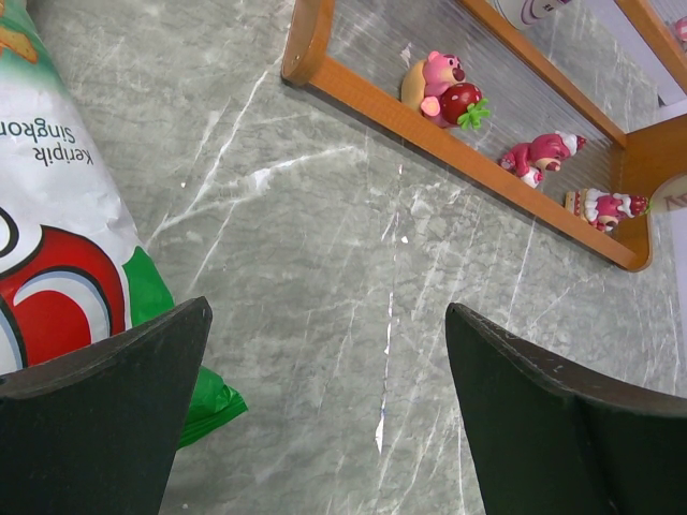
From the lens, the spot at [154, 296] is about 161 millimeters away.
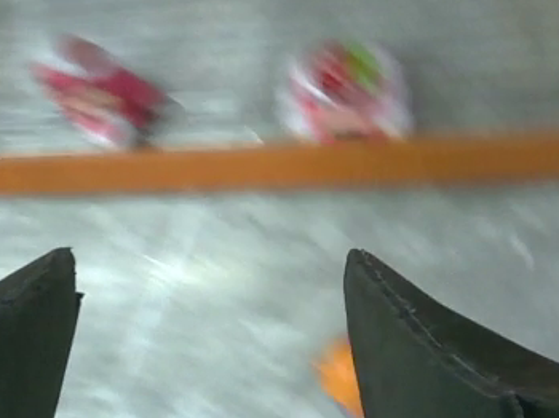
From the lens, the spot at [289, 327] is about 301 millimeters away.
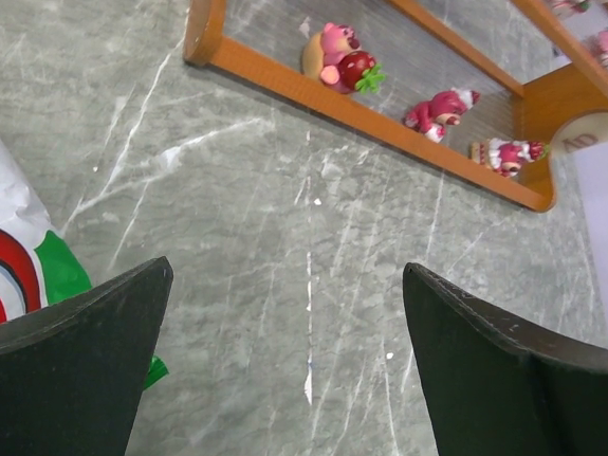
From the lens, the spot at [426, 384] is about 120 millimeters away.
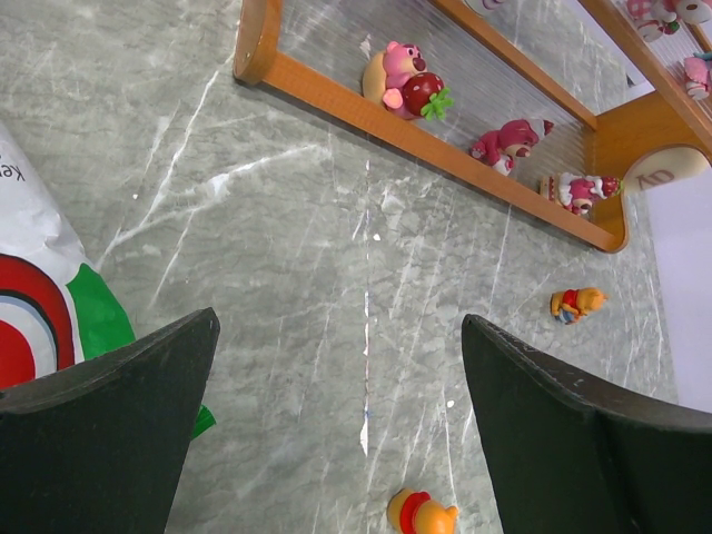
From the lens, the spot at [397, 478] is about 296 millimeters away.
